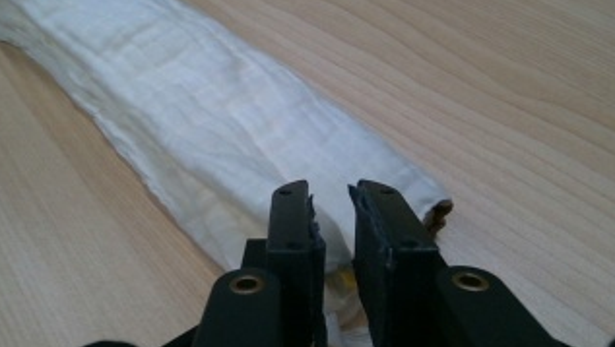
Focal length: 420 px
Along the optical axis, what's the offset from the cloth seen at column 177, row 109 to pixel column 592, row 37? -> Depth difference is 1.3 inches.
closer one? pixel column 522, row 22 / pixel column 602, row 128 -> Pixel column 602, row 128 is closest.
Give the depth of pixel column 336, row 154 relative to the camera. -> The camera is 5.6 inches from pixel column 336, row 154.
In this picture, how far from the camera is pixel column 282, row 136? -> 6.0 inches.
